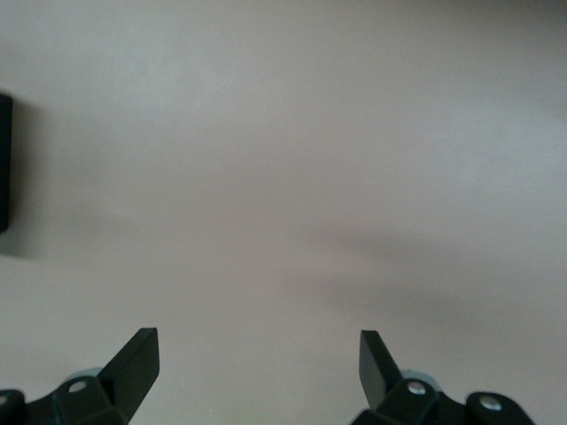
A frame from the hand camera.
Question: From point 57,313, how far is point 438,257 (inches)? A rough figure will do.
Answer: 26 inches

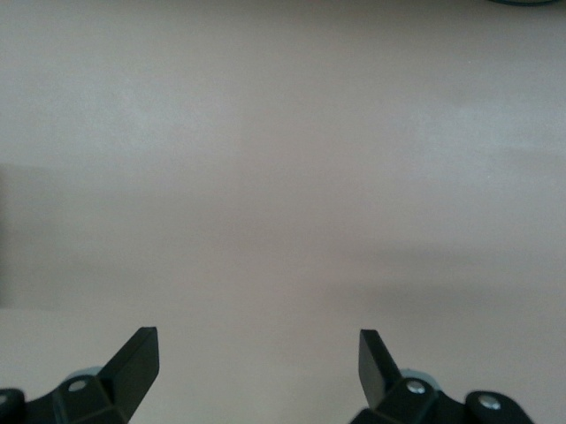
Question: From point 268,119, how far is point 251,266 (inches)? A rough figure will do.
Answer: 10 inches

